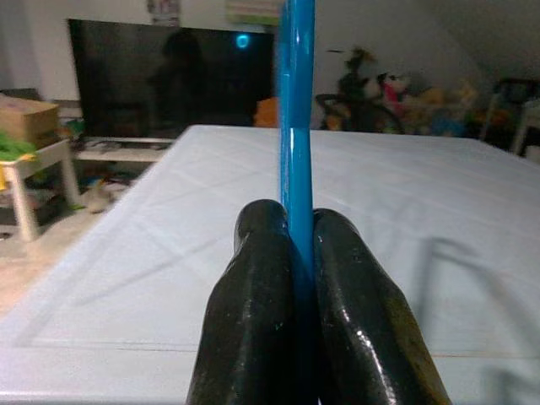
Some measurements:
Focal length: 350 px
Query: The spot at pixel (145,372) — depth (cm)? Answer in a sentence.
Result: I'd estimate 18.4 centimeters.
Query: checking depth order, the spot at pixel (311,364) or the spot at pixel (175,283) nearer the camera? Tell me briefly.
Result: Should be the spot at pixel (311,364).
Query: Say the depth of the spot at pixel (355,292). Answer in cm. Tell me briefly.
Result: Somewhere near 6.2 centimeters.
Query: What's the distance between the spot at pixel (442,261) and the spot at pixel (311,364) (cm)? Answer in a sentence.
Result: My estimate is 29.9 centimeters.
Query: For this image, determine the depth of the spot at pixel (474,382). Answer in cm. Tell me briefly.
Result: Approximately 19.6 centimeters.
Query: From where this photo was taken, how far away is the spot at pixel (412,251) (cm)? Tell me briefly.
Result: Roughly 33.5 centimeters.
